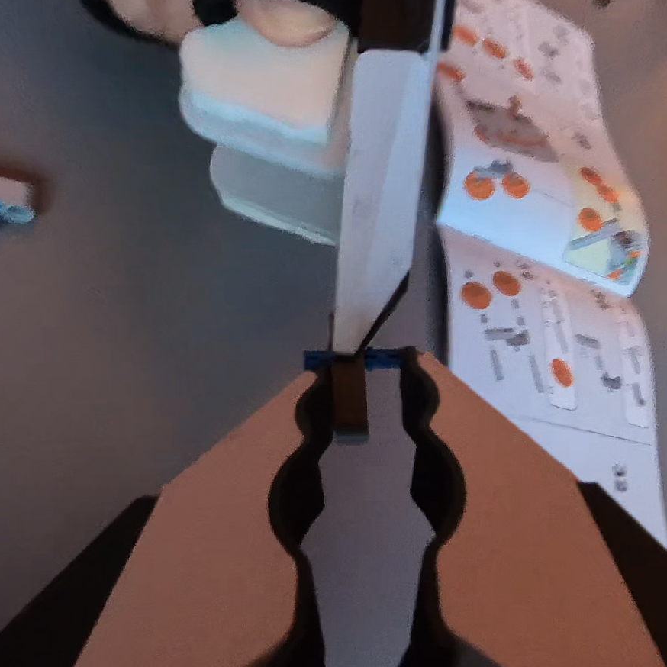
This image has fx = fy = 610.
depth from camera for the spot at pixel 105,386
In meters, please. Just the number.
0.179
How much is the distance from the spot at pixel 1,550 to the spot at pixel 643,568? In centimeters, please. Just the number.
14.5
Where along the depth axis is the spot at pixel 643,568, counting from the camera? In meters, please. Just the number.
0.075
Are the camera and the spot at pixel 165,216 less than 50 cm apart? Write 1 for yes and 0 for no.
1
